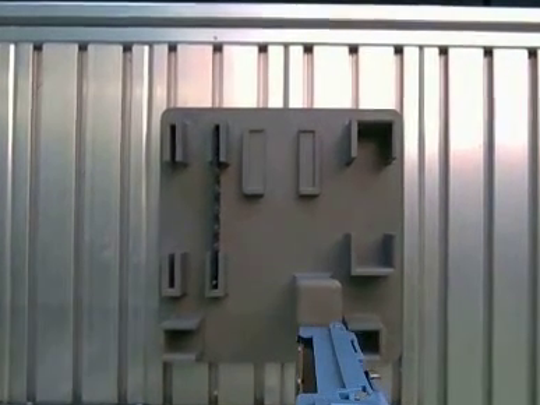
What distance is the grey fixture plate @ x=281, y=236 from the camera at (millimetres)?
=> 469 millimetres, roughly.
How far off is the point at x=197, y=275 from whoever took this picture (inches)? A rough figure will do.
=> I'd estimate 19 inches.
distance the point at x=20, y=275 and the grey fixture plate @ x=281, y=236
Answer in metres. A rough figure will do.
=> approx 0.23 metres
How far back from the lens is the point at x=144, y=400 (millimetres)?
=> The depth is 477 millimetres.
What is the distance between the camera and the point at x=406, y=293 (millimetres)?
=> About 471 millimetres from the camera.
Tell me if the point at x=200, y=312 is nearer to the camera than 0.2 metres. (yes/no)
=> No
